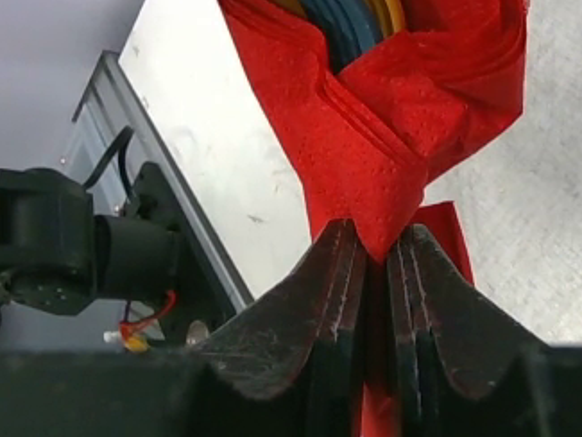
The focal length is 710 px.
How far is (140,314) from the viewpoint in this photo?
0.597 m

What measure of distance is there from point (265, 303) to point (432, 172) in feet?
0.153

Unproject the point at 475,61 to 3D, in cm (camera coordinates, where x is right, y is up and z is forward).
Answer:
(3.2, 2.8, 12.0)

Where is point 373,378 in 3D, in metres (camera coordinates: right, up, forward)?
(0.014, -0.026, 0.119)

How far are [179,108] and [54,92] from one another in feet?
0.765

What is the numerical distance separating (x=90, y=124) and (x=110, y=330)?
0.231 metres

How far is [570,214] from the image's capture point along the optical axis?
1.003 ft

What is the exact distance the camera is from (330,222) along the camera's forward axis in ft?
0.445

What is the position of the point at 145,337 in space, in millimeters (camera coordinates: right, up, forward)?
(-110, -90, 575)

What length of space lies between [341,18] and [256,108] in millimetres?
394

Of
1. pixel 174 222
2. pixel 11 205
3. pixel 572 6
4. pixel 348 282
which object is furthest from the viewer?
pixel 174 222

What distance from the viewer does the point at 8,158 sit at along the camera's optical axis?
80.6 centimetres

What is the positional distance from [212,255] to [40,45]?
1.151ft

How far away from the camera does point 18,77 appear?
0.751 m

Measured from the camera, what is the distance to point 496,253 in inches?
13.21

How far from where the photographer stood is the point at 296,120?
0.137m

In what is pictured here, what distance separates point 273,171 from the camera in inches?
19.40

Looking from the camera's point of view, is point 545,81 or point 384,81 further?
point 545,81

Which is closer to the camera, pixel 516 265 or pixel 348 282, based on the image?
pixel 348 282

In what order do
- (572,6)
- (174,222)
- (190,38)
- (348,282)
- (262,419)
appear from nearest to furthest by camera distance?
(262,419), (348,282), (572,6), (174,222), (190,38)

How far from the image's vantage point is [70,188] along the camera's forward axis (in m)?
0.504

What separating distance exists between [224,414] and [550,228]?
303 mm

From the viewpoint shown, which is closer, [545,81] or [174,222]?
[545,81]
